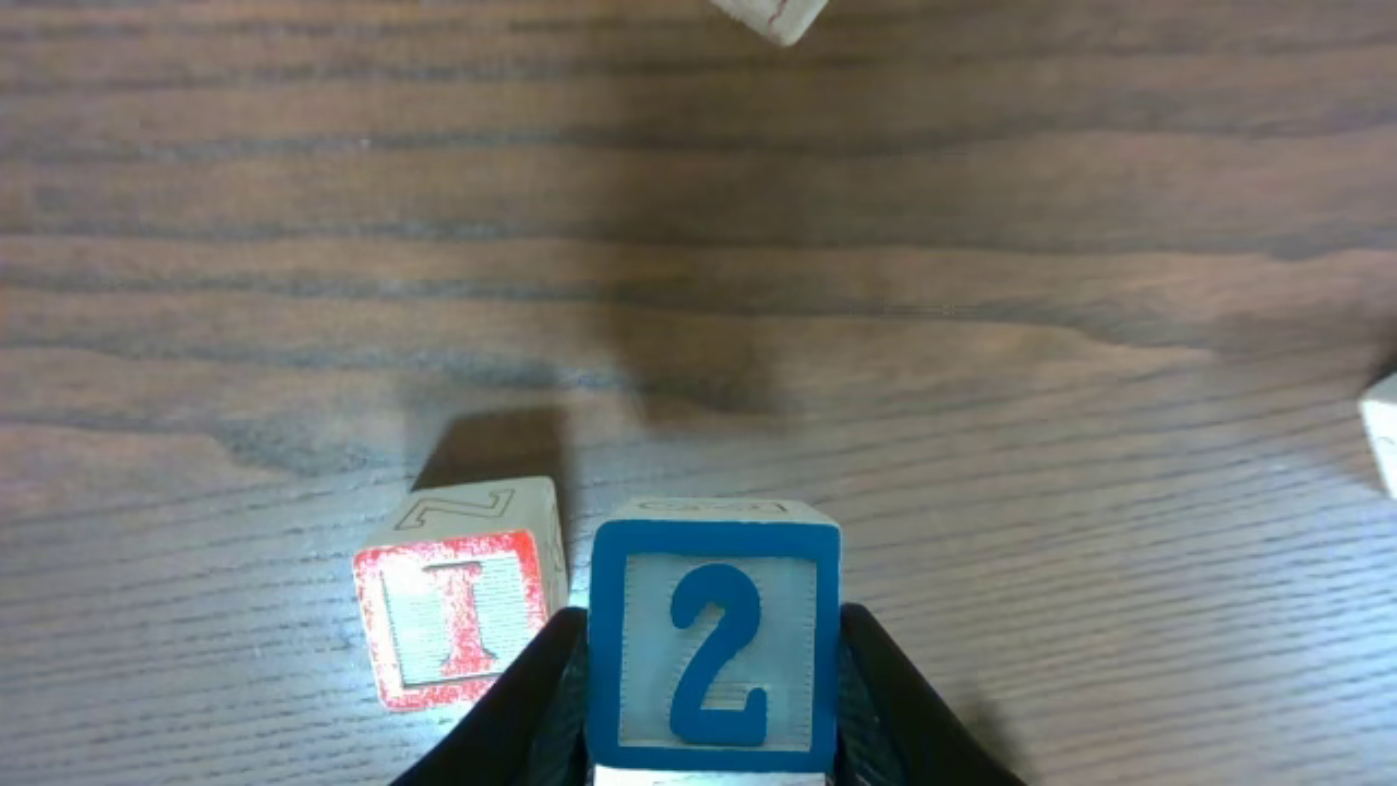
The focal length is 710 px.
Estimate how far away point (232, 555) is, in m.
0.143
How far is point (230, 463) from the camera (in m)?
0.140
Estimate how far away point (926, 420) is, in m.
0.153
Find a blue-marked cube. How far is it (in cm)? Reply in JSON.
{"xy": [714, 568], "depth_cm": 8.2}
